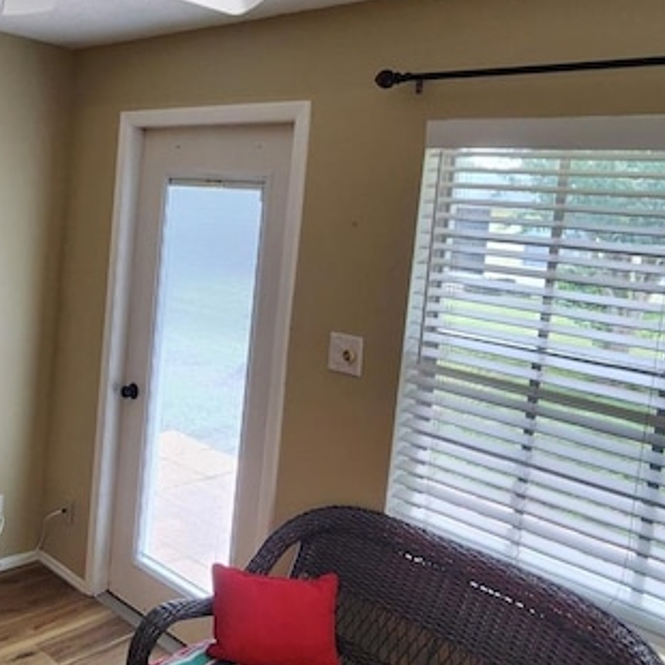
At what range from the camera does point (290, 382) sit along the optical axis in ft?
8.53

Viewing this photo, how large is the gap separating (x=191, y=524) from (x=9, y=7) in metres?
2.11

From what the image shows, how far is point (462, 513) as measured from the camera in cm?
230

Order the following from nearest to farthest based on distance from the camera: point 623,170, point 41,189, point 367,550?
point 623,170
point 367,550
point 41,189

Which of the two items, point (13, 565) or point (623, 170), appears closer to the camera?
point (623, 170)

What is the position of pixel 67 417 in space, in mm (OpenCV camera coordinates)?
(-1264, 401, 3455)

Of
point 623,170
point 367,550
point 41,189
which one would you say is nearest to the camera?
point 623,170

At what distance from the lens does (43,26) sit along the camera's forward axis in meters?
2.87

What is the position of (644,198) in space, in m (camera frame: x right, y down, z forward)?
(0.74, -0.33, 1.94)

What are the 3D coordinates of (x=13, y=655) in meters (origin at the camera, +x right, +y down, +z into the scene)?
(-1.24, 1.25, 2.85)

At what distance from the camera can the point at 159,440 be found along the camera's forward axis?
10.4 ft

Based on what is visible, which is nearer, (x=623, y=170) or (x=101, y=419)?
(x=623, y=170)

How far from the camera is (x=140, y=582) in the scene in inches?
128

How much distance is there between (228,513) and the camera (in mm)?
2936

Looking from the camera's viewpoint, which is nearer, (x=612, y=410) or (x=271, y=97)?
(x=612, y=410)

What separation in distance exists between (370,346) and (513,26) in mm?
1008

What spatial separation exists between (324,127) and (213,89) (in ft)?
1.91

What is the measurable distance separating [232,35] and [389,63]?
717mm

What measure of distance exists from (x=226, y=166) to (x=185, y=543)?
154 centimetres

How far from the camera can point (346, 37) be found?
242cm

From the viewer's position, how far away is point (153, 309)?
10.2 ft

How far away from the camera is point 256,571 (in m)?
2.34

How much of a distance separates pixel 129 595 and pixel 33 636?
0.45 meters
